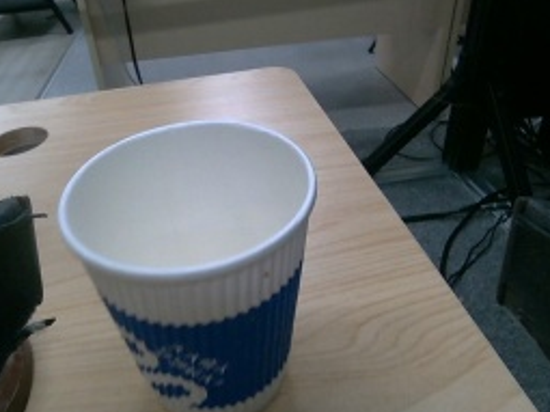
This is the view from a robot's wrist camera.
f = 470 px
Question: How far into the scene is the single cup at (205, 283), counting from the camera? Don't use digits.
Answer: Twelve centimetres

Question: need distance the spot at (158, 309) to the spot at (495, 387)
Don't use digits.
Answer: Fourteen centimetres

